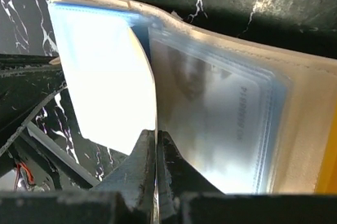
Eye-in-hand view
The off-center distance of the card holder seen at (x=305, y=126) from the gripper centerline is 0.052 m right.
